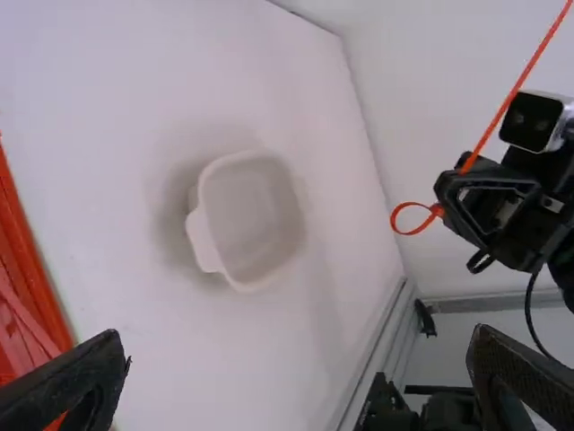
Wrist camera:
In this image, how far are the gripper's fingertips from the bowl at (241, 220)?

about 13.6 inches

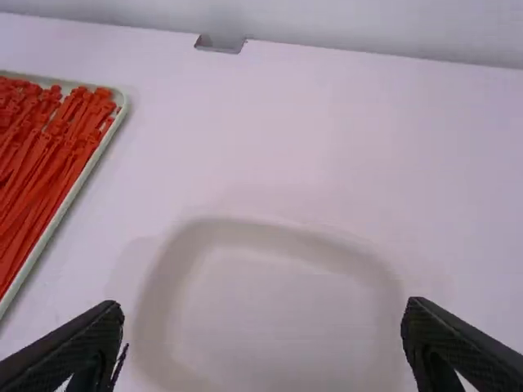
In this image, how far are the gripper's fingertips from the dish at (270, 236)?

about 6.6 inches

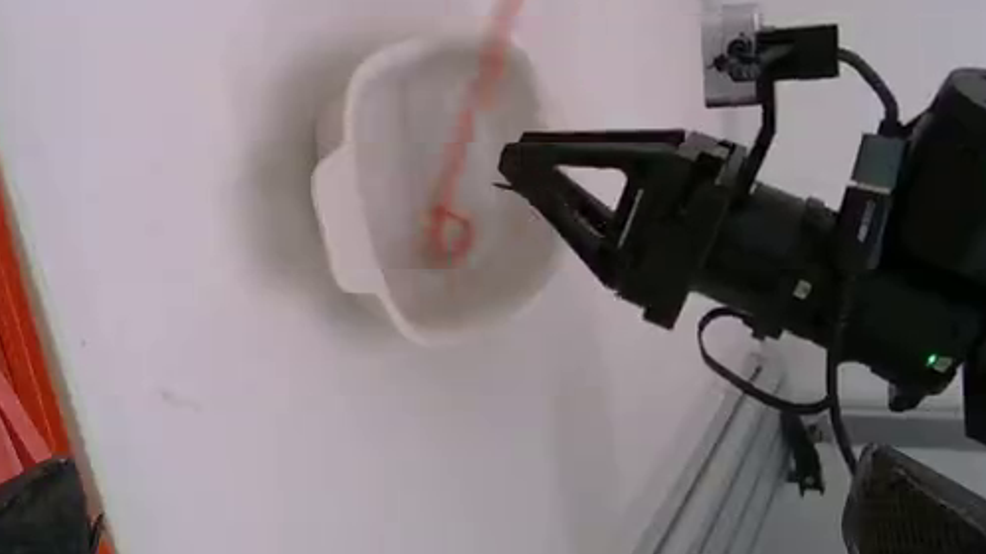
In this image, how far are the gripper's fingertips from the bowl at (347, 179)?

about 9.3 inches

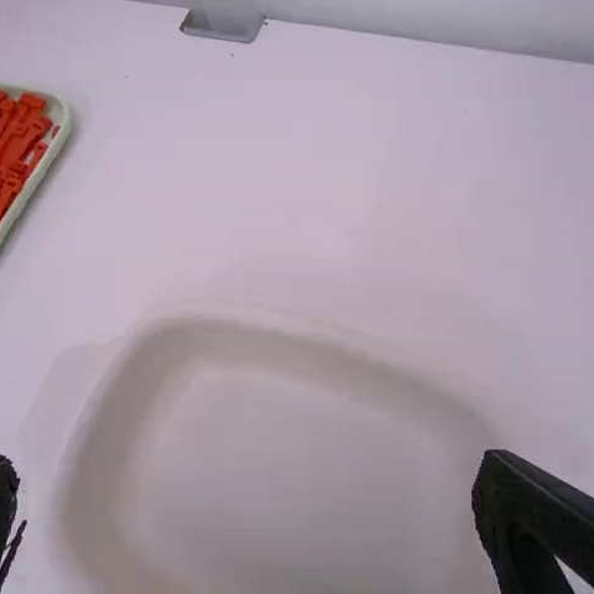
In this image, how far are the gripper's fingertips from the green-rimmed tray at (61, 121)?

about 13.1 inches

